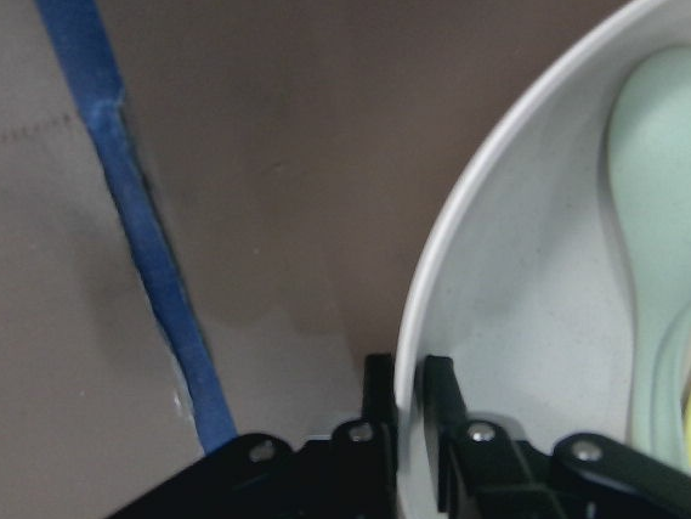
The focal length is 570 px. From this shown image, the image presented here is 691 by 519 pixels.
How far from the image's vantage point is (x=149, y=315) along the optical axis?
0.136 meters

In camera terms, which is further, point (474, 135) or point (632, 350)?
point (632, 350)

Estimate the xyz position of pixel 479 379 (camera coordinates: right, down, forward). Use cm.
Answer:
(3.9, 3.5, 16.3)

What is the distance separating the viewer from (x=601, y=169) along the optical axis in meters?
0.137

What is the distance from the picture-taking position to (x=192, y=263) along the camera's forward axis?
0.133 m

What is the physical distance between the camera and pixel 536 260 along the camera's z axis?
149mm

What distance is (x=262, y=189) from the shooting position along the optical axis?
0.421 ft

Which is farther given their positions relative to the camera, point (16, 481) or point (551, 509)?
point (16, 481)

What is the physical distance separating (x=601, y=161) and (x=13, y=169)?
0.428 ft

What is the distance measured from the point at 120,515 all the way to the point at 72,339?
56 mm

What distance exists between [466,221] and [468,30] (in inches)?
1.74

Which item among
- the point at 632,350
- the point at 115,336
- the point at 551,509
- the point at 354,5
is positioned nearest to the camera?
the point at 551,509

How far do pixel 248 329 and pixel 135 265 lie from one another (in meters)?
0.032

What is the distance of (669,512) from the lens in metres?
0.086

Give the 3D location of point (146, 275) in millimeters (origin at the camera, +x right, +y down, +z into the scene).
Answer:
(-45, 4, 131)

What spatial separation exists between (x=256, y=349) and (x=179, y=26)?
0.256 feet

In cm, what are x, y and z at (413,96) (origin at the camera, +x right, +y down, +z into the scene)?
(1.5, -3.7, 12.6)

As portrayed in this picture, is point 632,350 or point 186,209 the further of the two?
point 632,350

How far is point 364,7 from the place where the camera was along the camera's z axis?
0.116 metres

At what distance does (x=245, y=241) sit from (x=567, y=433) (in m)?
0.123

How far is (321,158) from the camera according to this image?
0.128 m

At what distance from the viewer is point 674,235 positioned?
133 millimetres

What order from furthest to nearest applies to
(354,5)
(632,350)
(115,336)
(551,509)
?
(632,350)
(115,336)
(354,5)
(551,509)
